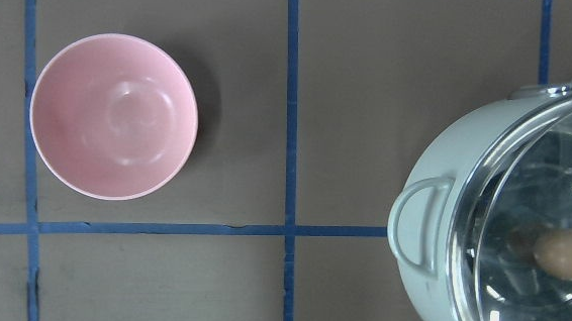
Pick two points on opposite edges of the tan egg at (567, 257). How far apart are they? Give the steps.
Real size ~ 4.1 cm
Edge pixels: (567, 229), (567, 279)
Size in pixels = 279 - 229 = 50 px
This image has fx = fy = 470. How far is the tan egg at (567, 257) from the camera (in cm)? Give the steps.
Distance = focal length * real size / size in pixels = 470 * 4.1 / 50 = 38.5 cm
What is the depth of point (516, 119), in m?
0.32
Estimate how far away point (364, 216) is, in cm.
44.4
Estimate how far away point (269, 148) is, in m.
0.44
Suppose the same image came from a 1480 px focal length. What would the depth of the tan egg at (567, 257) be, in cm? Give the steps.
Distance = focal length * real size / size in pixels = 1480 * 4.1 / 50 = 121.4 cm
